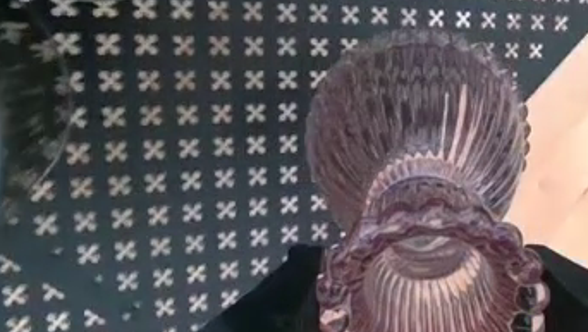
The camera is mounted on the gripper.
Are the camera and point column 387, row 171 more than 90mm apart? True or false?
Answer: true
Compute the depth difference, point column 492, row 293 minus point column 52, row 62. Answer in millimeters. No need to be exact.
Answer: -85mm
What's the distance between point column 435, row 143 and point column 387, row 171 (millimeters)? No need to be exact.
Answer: 16mm
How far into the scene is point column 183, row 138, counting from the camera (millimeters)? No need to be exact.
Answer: 195mm
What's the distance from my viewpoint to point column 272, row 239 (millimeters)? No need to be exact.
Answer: 209mm
